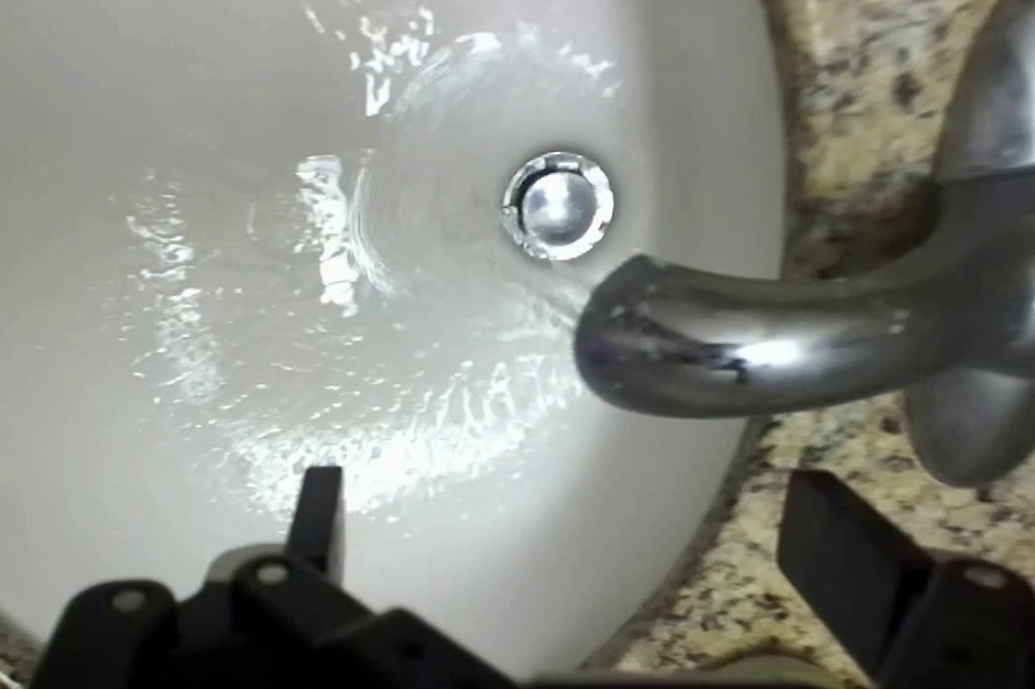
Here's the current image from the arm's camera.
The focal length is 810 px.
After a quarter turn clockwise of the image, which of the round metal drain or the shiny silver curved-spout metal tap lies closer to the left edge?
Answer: the shiny silver curved-spout metal tap
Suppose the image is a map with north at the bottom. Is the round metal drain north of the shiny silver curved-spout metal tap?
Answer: no
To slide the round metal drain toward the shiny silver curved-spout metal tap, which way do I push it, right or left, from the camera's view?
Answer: right
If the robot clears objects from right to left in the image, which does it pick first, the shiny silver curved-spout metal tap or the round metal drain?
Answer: the shiny silver curved-spout metal tap
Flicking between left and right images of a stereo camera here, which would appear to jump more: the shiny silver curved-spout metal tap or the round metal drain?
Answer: the shiny silver curved-spout metal tap
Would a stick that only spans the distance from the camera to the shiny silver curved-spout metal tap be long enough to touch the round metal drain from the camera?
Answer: no
